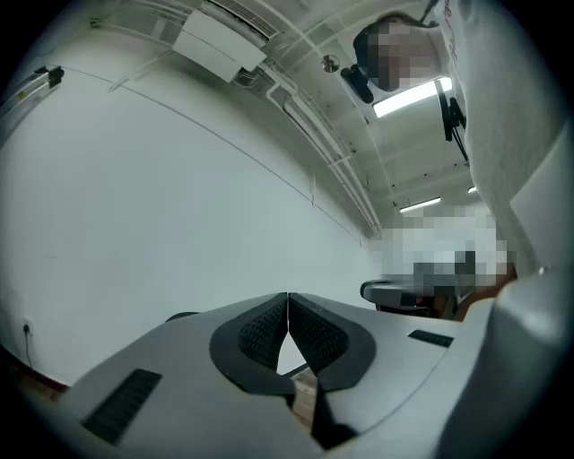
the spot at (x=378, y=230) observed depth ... 13.1 ft
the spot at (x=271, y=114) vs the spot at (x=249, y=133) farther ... the spot at (x=271, y=114)
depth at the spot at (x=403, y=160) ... 8.3 ft
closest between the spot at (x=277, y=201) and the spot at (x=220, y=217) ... the spot at (x=220, y=217)
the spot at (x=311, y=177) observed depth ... 6.9 ft
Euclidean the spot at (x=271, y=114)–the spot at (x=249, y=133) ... 2.9 ft
